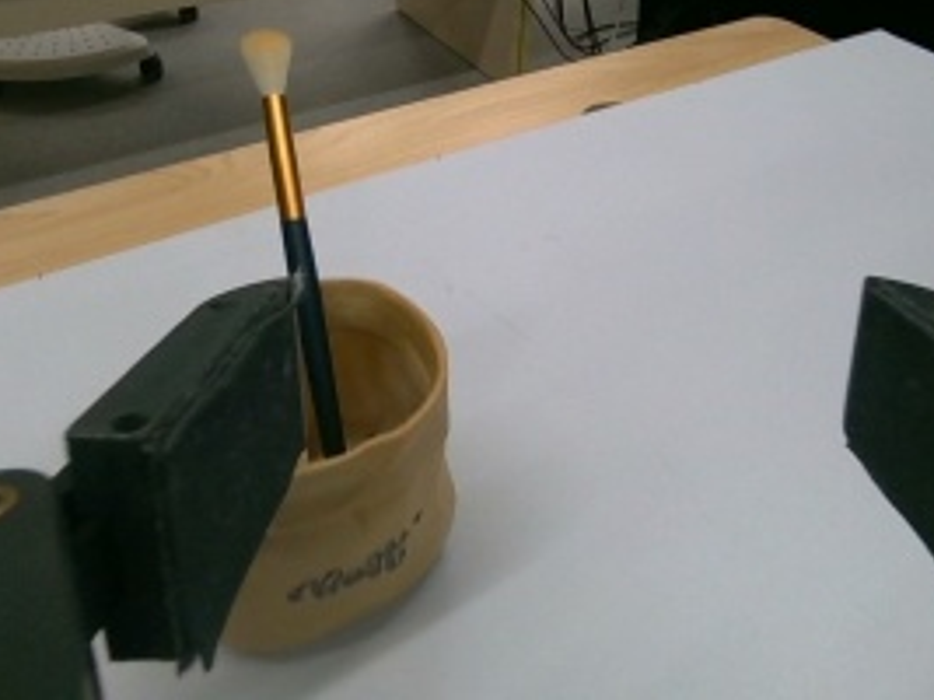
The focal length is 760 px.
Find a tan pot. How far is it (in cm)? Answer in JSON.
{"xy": [358, 530], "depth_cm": 19.2}
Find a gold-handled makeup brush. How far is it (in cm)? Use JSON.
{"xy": [267, 71], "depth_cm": 20.8}
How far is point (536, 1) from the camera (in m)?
1.737
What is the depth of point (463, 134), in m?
0.479
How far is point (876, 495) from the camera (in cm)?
26.5
